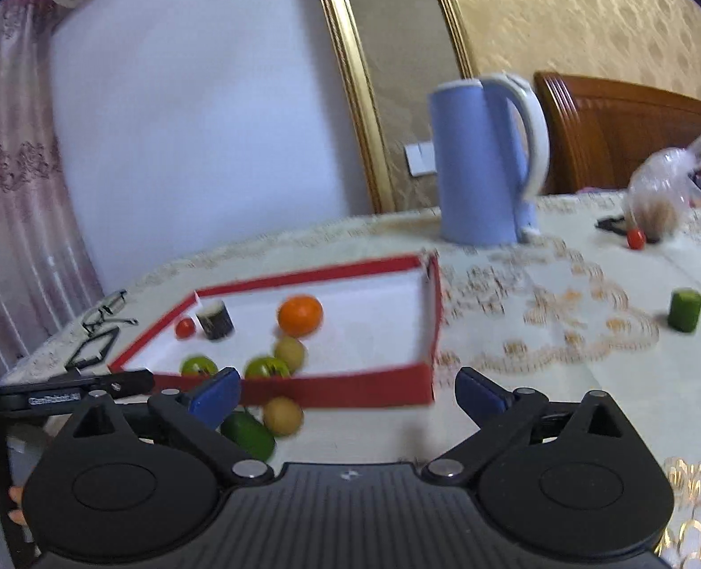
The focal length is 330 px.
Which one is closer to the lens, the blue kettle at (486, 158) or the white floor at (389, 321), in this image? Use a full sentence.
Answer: In the comparison between the blue kettle at (486, 158) and the white floor at (389, 321), the closer to the camera is the white floor.
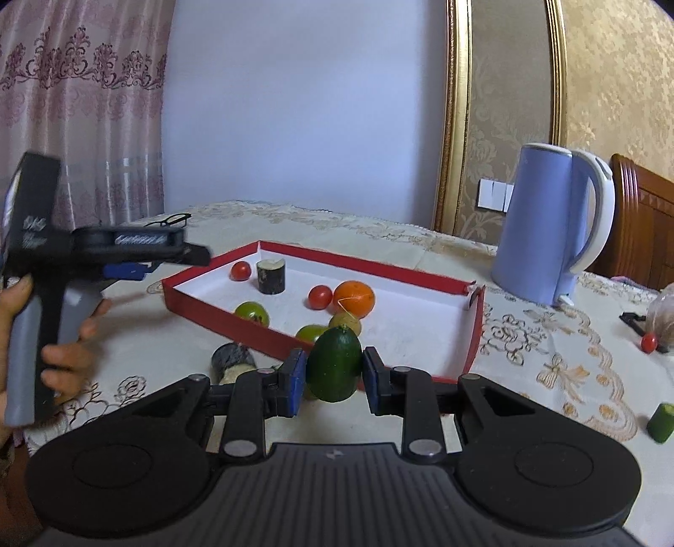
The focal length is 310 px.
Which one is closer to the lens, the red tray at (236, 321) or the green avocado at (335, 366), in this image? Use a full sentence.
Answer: In the comparison between the red tray at (236, 321) and the green avocado at (335, 366), the closer to the camera is the green avocado.
